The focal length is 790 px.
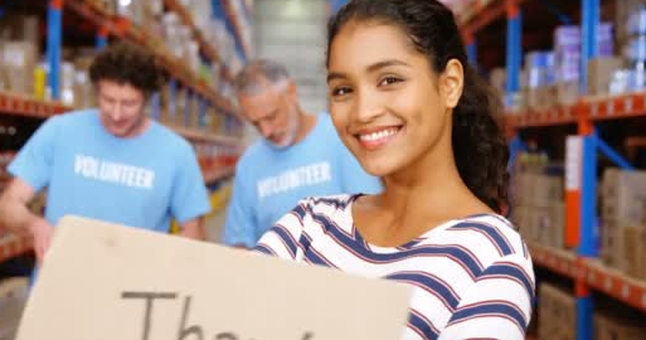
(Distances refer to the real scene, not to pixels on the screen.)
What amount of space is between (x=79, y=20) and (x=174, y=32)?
2.48 m

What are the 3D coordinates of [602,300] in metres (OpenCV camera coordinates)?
(1.56, 0.73, 4.44)

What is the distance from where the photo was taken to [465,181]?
4.65 feet

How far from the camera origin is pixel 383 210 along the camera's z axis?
4.30 ft

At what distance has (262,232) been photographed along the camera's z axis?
3018 mm

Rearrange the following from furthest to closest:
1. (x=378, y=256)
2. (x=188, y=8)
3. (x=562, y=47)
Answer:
(x=188, y=8)
(x=562, y=47)
(x=378, y=256)

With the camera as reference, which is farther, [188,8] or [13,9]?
[188,8]

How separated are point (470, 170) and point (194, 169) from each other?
194 centimetres

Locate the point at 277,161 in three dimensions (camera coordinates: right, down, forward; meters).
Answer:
(-0.17, -0.03, 2.96)

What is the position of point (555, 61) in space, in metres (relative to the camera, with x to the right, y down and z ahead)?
(1.36, -0.63, 4.63)

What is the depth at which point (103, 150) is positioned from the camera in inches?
122

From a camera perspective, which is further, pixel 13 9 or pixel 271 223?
pixel 13 9

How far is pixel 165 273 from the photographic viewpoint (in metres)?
0.91

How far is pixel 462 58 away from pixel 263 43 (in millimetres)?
23946

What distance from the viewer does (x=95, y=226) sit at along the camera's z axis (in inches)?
36.4

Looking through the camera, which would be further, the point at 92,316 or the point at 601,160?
the point at 601,160

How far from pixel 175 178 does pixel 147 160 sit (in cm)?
13

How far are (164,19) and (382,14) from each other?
7.27 meters

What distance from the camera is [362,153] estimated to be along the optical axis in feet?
4.04

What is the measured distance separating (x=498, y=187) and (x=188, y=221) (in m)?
1.97

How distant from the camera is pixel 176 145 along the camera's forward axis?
317 cm

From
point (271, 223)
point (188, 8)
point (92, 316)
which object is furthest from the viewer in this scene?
point (188, 8)

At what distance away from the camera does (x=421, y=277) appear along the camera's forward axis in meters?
1.09
